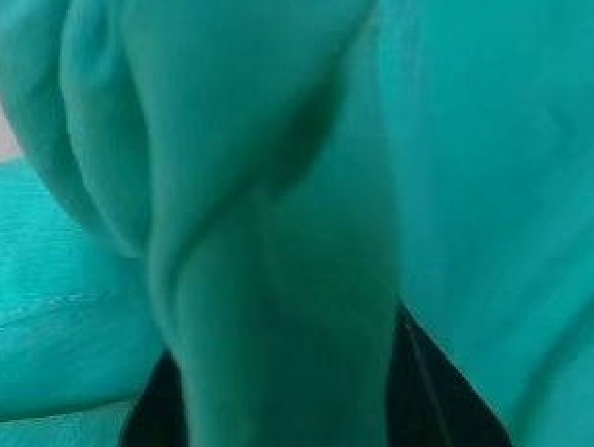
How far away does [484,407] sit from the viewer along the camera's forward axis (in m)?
0.074

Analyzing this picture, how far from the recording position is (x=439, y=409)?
7.3cm

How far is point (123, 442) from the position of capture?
0.224 feet

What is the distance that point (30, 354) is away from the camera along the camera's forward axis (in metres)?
0.105

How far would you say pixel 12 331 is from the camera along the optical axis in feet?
0.346

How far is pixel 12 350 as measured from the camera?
105mm
